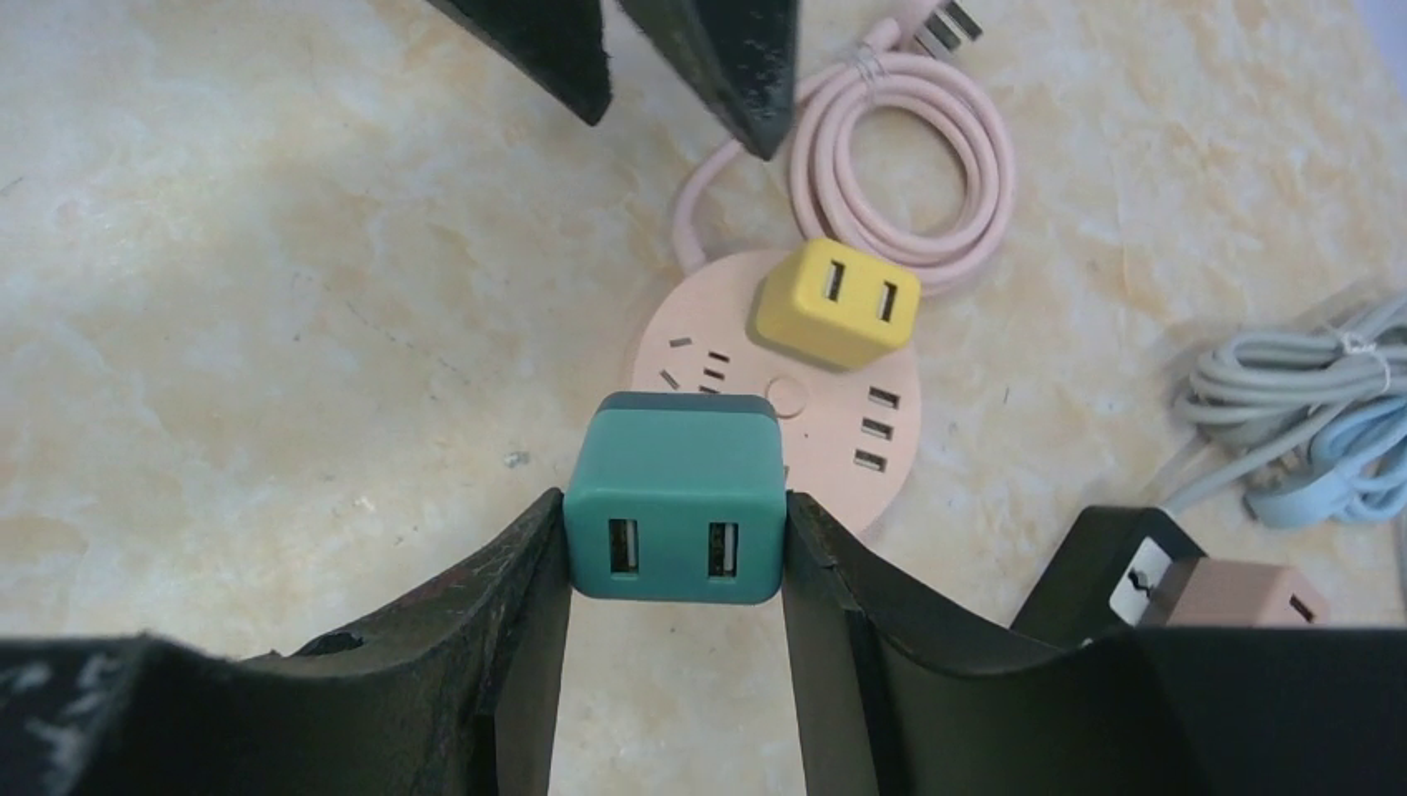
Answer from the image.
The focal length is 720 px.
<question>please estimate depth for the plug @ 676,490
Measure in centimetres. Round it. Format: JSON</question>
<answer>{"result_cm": 12}</answer>
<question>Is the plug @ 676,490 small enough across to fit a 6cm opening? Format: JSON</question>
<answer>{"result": true}</answer>
